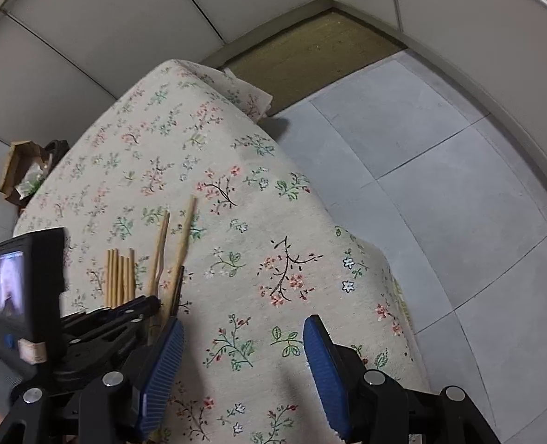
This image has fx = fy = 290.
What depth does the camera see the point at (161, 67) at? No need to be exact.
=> The camera is 44 cm from the point at (161, 67).
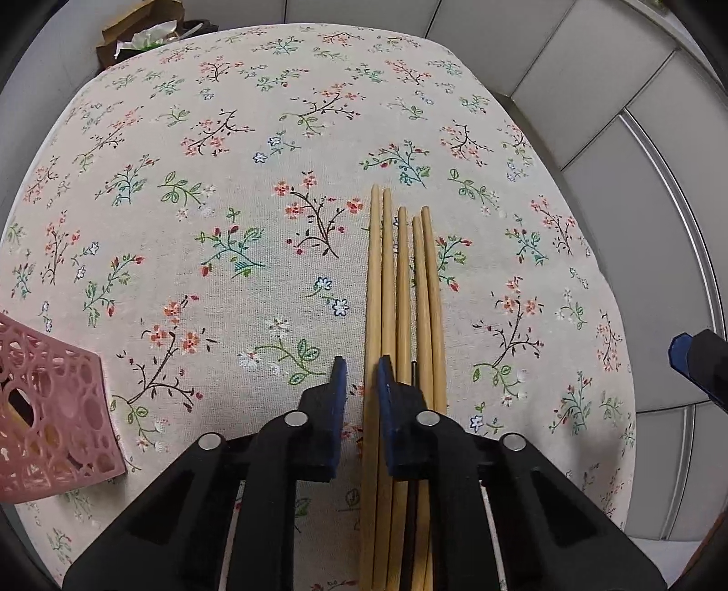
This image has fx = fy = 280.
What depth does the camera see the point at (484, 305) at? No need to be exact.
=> The camera is 16 cm from the point at (484, 305).
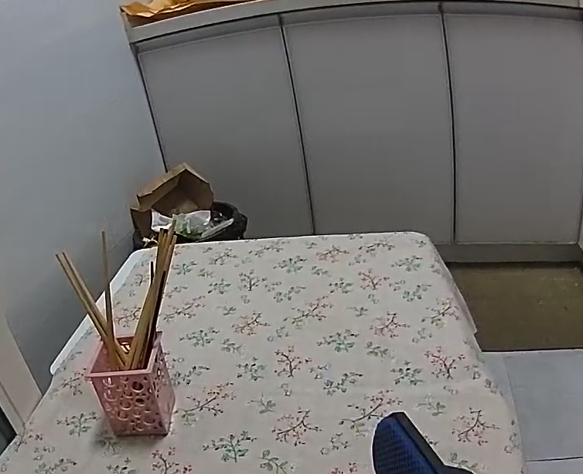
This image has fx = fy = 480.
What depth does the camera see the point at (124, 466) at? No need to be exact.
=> The camera is 46 cm from the point at (124, 466).
